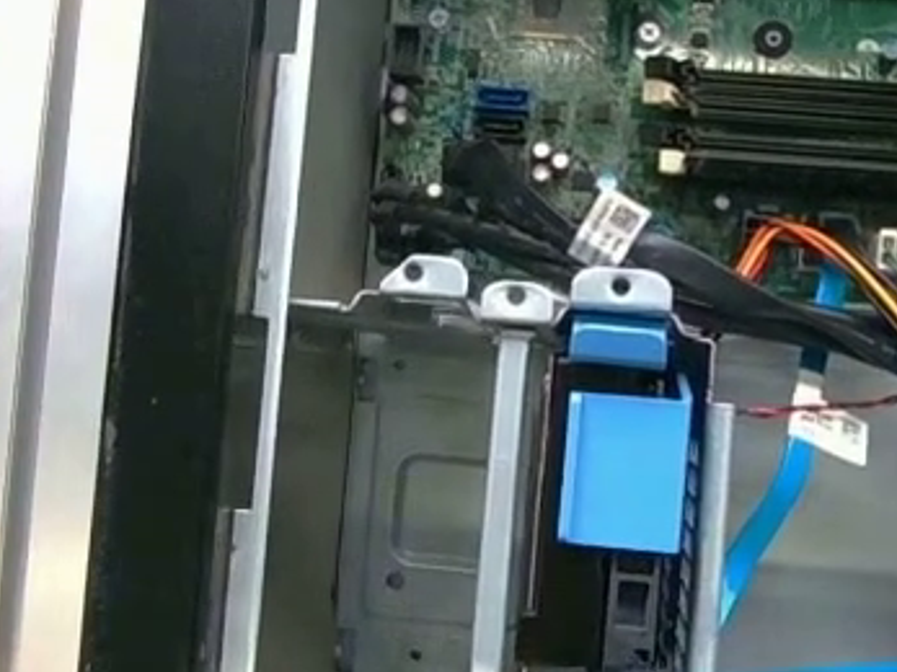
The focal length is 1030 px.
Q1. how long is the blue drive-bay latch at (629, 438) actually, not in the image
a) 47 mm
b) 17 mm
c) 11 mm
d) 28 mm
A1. a) 47 mm

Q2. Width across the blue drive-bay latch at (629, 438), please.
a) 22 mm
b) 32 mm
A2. a) 22 mm

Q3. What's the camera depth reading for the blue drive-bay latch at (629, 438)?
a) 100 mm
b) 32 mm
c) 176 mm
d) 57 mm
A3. c) 176 mm

